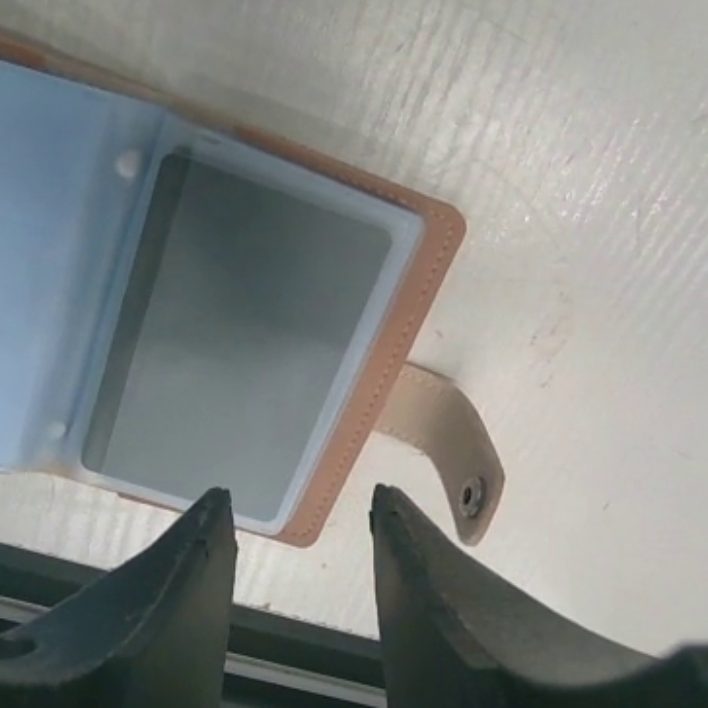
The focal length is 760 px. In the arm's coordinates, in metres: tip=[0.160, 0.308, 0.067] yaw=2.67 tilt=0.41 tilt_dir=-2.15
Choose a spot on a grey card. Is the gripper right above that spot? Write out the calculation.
Grey card: at (240, 337)
Going straight down, the gripper lands at: (295, 387)
Error right in the image ≈ -0.013 m
Error up in the image ≈ 0.015 m
Image right, in the arm's axes = (cos(yaw), sin(yaw)) = (cos(2.67), sin(2.67)) = (-0.891, 0.454)
Image up, in the arm's axes = (-sin(yaw), cos(yaw)) = (-0.454, -0.891)
Move = error right × image right + error up × image up = -0.013 × (-0.891, 0.454) + 0.015 × (-0.454, -0.891) = (0.005, -0.019) m
Target = tip + move = (0.160, 0.308) + (0.005, -0.019) = (0.165, 0.289) m
Distance to move = √(0.005² + (-0.019)²) = 0.01965 m
Lined up (within 0.02 m)? 0.01965 < 0.02, so yes
